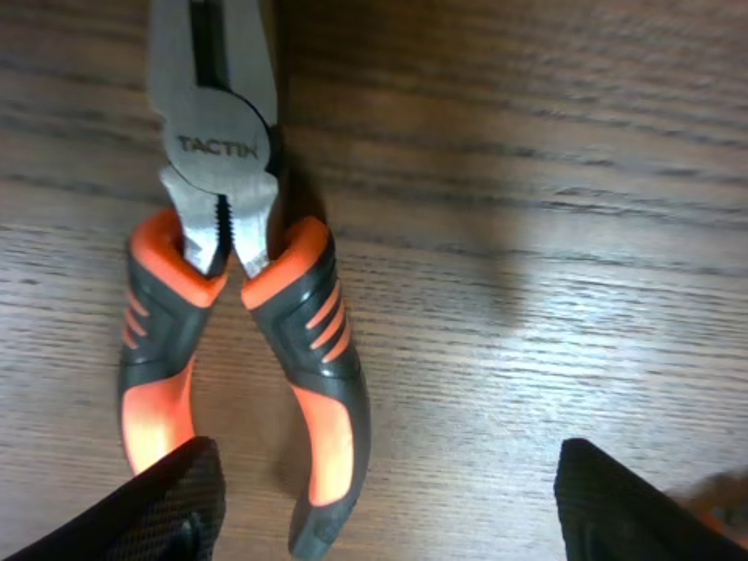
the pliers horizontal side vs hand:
left
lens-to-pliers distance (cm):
7.3
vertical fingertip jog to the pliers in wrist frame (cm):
up by 6.6
